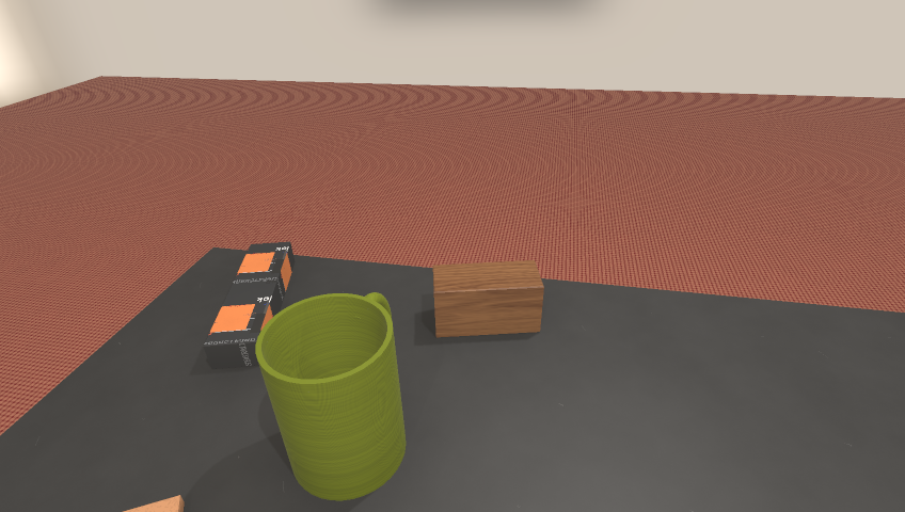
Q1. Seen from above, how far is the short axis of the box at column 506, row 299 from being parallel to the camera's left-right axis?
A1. About 88 deg

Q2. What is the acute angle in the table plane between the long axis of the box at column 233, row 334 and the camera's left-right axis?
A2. About 85 deg

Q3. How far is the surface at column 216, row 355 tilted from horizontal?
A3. About 90 deg

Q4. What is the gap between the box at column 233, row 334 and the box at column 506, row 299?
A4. About 13.4 cm

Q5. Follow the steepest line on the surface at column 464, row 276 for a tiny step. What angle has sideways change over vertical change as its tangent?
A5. About 90 deg

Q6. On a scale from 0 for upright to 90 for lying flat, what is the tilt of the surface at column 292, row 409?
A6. About 0 deg

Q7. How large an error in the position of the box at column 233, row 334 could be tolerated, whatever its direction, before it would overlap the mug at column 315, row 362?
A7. About 7.3 cm

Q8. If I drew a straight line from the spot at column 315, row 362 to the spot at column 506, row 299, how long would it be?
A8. About 15.1 cm

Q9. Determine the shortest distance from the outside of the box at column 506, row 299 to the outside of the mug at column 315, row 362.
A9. About 4.5 cm

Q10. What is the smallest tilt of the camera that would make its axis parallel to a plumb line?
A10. About 57 deg

